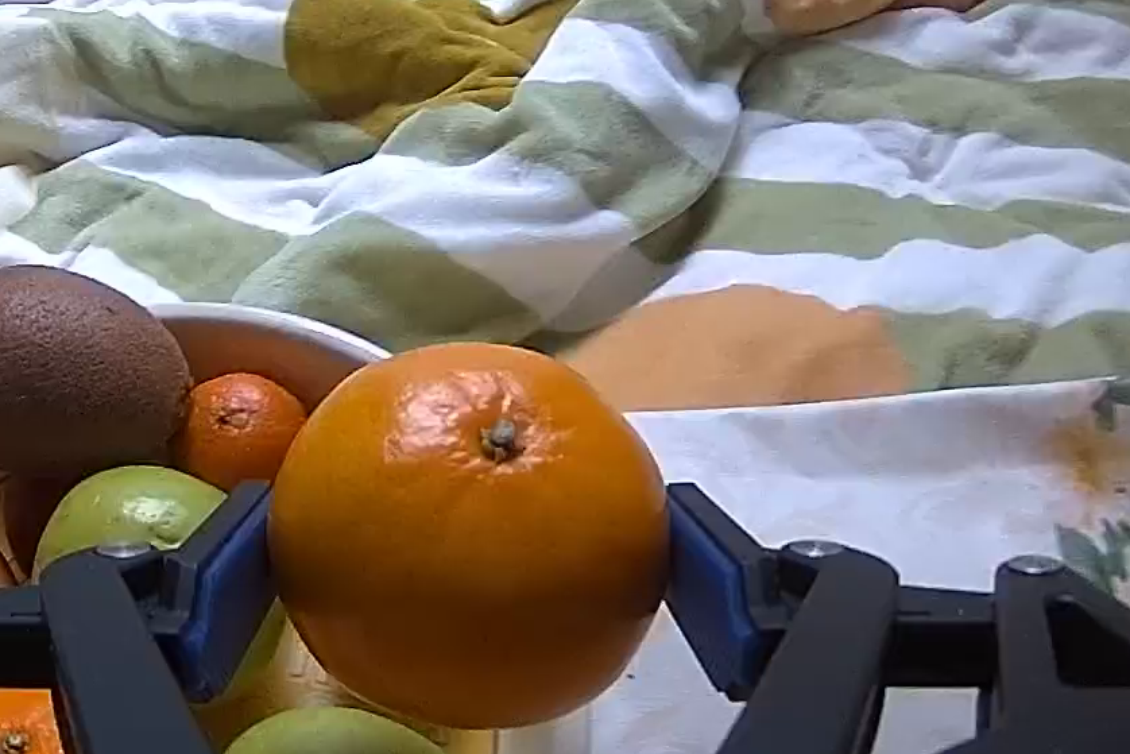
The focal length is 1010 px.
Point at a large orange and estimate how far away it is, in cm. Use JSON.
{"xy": [465, 519], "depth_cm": 11.0}
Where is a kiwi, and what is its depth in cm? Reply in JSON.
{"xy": [46, 374], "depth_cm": 20.4}
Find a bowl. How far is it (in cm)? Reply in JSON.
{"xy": [301, 355], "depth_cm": 23.5}
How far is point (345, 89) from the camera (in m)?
0.596
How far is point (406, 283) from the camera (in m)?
0.447
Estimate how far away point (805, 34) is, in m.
0.635
